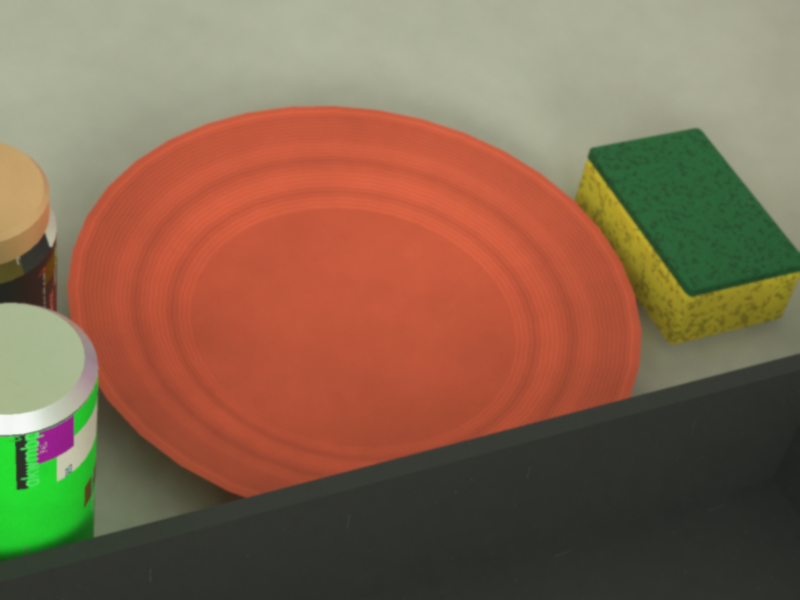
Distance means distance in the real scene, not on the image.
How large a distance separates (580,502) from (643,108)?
285mm

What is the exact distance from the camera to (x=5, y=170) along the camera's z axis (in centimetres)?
60.4

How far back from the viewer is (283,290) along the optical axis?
722mm

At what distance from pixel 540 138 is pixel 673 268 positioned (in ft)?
0.44

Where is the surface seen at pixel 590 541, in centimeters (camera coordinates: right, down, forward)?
(7.4, 9.4, 65.3)

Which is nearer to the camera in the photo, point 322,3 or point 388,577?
point 388,577

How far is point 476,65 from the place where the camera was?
859 millimetres

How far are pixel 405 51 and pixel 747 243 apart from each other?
0.22 metres

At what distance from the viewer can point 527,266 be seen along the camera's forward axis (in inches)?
29.39

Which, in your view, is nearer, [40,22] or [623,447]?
[623,447]

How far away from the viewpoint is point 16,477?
1.652ft

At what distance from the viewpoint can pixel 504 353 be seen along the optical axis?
71.5 centimetres

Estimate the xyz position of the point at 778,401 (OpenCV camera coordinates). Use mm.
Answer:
(145, 39, 644)

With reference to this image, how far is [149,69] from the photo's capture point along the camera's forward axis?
32.21 inches

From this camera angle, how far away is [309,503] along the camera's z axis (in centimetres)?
55.8

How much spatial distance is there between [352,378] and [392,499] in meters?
0.12

